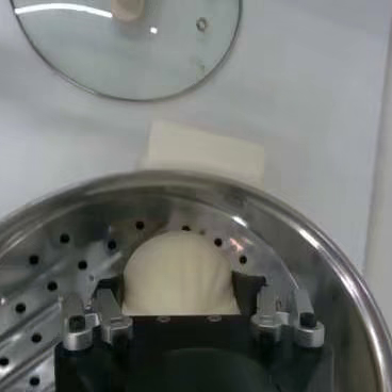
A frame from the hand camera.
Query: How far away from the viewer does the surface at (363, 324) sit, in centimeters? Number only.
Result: 26.0
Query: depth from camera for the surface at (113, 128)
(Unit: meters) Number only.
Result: 0.407
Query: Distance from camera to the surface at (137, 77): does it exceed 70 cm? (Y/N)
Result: N
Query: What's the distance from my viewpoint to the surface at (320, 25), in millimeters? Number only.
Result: 503
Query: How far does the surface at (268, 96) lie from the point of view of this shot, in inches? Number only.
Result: 18.5
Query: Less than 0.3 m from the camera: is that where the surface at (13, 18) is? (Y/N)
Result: N
